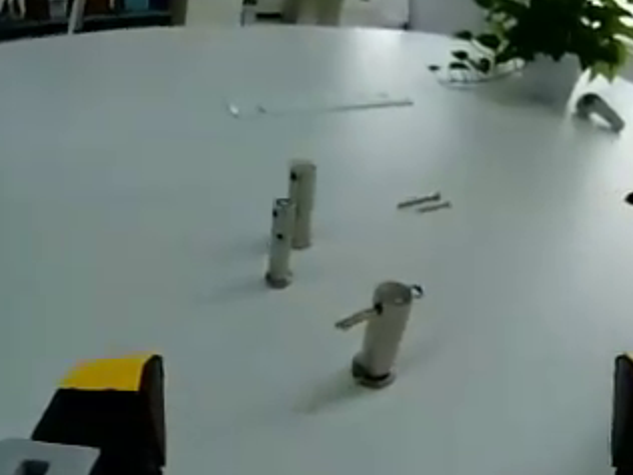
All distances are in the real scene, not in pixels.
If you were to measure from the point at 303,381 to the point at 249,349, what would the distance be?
0.04m

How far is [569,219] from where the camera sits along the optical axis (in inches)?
15.82

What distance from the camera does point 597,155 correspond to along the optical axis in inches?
22.96

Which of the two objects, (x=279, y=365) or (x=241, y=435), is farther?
(x=279, y=365)

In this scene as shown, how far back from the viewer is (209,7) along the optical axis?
2.54m

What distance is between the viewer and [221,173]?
399mm

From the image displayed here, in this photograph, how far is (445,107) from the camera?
0.65 meters

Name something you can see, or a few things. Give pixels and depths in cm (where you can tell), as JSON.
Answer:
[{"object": "potted plant", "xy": [555, 17], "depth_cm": 69.6}, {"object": "thicker pin", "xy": [299, 203]}, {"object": "thin pin", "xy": [421, 201], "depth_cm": 39.9}]

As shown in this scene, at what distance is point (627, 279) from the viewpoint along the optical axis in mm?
323

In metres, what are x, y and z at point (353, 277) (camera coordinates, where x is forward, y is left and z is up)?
(0.305, -0.026, -0.029)

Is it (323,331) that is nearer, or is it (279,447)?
(279,447)

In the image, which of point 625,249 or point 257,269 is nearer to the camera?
point 257,269

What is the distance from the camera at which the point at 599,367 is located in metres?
0.24

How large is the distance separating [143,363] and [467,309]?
24.0cm

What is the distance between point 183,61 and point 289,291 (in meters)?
0.57

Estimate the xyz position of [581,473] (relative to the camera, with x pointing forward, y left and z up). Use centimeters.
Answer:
(17.9, -14.1, -14.3)

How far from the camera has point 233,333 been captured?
0.828 ft

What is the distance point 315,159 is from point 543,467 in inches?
14.02
